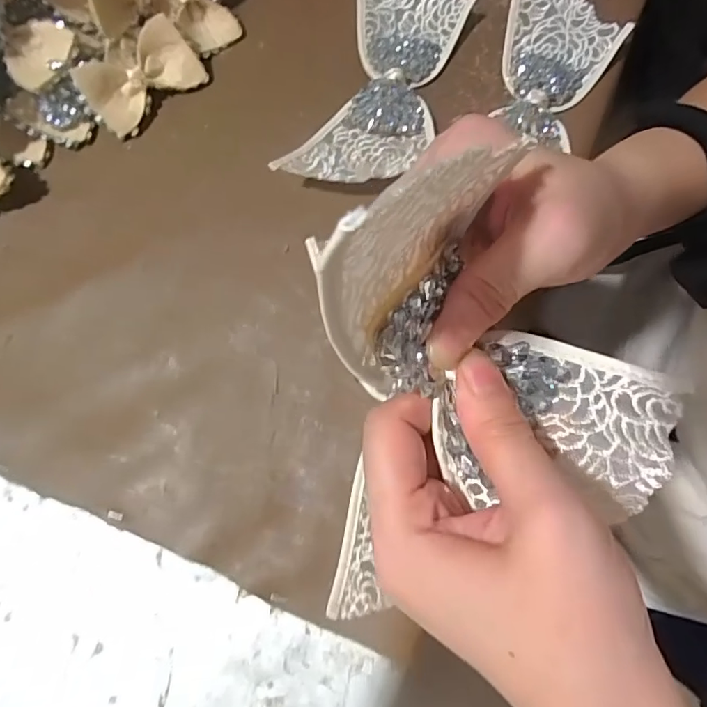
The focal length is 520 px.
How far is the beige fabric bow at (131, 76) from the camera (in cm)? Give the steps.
Edge pixels: (91, 110), (189, 44)
Physical size ≈ 8.8 cm
Apparent size = √((189 − 91)² + (110 − 44)²) = 118 px
Depth = focal length × physical size / apparent size = 520 × 8.8 / 118 = 38.8 cm
